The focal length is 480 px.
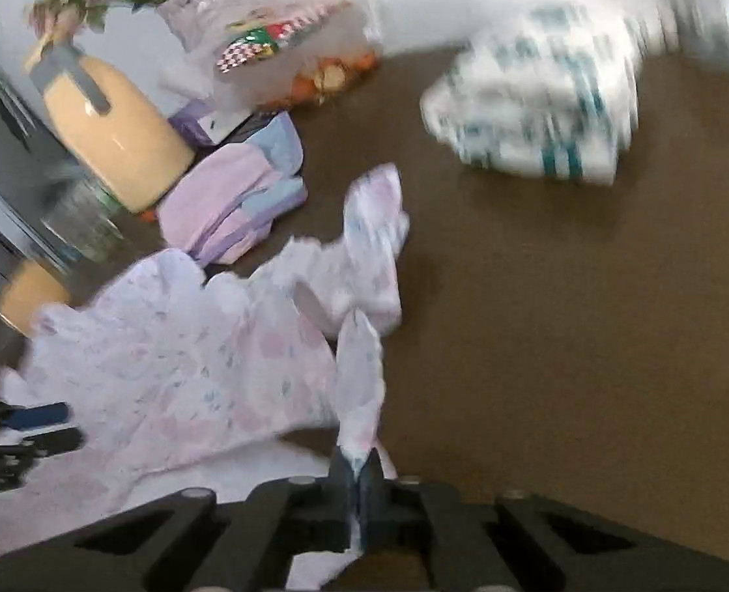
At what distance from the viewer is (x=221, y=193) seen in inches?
18.69

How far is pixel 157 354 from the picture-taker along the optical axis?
14.38 inches

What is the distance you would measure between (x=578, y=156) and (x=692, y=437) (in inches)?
7.22

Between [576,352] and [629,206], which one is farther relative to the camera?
[629,206]

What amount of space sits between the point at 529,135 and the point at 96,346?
1.409ft

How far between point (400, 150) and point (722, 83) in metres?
0.275

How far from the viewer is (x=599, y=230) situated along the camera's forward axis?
0.239 meters

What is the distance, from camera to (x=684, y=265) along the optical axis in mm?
198

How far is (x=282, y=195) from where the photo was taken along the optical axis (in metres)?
0.416

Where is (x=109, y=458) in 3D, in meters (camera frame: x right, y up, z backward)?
(-0.190, -0.117, -0.311)

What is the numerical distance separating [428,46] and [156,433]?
542 millimetres

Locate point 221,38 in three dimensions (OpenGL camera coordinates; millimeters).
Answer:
(-162, 300, -489)

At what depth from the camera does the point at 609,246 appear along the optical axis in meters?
0.229

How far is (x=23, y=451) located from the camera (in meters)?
0.275

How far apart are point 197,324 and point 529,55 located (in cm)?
30.4

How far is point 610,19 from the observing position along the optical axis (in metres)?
0.279

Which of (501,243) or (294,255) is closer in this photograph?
(501,243)

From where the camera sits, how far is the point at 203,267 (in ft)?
1.422

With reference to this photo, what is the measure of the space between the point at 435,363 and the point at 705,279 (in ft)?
0.460

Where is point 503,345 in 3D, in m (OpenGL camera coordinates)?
(0.065, -0.023, -0.223)

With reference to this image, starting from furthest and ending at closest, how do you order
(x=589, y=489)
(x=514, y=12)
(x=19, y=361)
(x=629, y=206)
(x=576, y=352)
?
(x=19, y=361)
(x=514, y=12)
(x=629, y=206)
(x=576, y=352)
(x=589, y=489)

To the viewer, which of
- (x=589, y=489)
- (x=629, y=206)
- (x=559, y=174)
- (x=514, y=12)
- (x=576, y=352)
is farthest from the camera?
(x=514, y=12)

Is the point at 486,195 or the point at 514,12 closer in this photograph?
the point at 486,195
